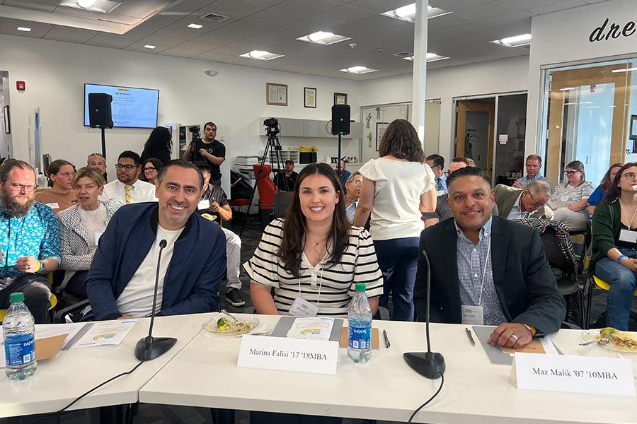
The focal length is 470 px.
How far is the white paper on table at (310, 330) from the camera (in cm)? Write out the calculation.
Edge pixels: (291, 326), (332, 329)
Real span: about 14.4 cm
Span in the image = sqrt((332 - 291)^2 + (329 - 326)^2) = 41 px
Distance from the camera = focal length * real span / span in the image = 470 * 14.4 / 41 = 165.1 cm
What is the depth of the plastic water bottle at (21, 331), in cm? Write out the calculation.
Edge pixels: (16, 292), (21, 380)
Real span: about 24.7 cm
Span in the image = sqrt((21 - 16)^2 + (380 - 292)^2) = 88 px
Distance from the camera = focal length * real span / span in the image = 470 * 24.7 / 88 = 131.9 cm
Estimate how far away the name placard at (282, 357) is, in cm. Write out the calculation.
Edge pixels: (238, 350), (338, 358)
Real span: about 30.1 cm
Span in the image = sqrt((338 - 238)^2 + (358 - 350)^2) = 100 px
Distance from the camera = focal length * real span / span in the image = 470 * 30.1 / 100 = 141.5 cm
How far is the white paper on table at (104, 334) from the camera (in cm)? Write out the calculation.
Edge pixels: (72, 347), (136, 320)
Real span: about 24.4 cm
Span in the image = sqrt((136 - 72)^2 + (347 - 320)^2) = 69 px
Distance from the camera = focal length * real span / span in the image = 470 * 24.4 / 69 = 166.2 cm
